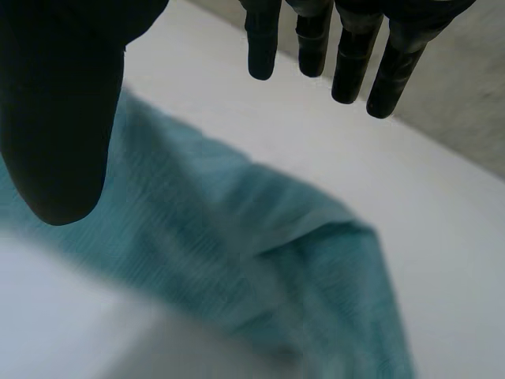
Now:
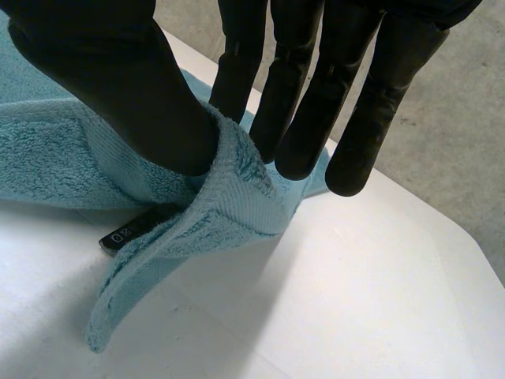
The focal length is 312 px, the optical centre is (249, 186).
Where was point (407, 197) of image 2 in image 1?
[486, 182]
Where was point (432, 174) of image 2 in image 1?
out of view
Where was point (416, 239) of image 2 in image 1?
[492, 236]
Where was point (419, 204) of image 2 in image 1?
[501, 189]
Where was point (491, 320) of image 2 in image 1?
out of view
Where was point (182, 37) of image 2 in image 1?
[239, 26]
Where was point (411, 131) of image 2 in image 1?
[494, 108]
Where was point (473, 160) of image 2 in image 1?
out of view
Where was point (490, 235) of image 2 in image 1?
out of view
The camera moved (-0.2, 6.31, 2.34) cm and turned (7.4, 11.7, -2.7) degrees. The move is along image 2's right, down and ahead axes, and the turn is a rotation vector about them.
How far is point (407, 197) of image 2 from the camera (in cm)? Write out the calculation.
Match in image 1: (486, 182)
Lens distortion: small
Corrected for the turn = (486, 182) rotated by (-7.4, -11.7, 2.7) degrees = (398, 229)
Shift in y = 229 - 197 = 32 px
Pixels from centre = 229 - 186 = 43 px
Depth = (focal length · move down - pixels from centre · move ahead) / shift = (312 · 6.31 - 43 · 2.34) / 32 = (1968.72 - 100.62) / 32 = 1868.1 / 32 = 58.4 cm
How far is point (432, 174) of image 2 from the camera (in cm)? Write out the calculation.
Match in image 1: out of view, so can't triangulate
Depth by eye ≈ 60.8 cm
